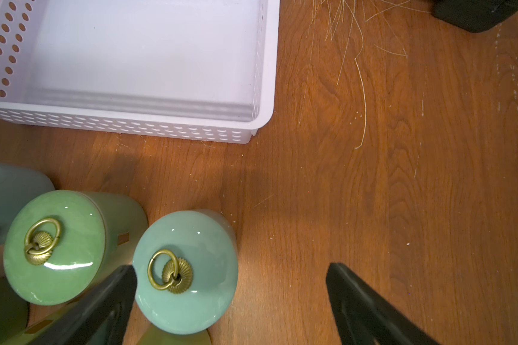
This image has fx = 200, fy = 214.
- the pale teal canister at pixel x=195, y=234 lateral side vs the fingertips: left
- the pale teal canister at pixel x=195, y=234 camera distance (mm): 146
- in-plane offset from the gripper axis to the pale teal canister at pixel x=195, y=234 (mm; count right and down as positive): -29, 20
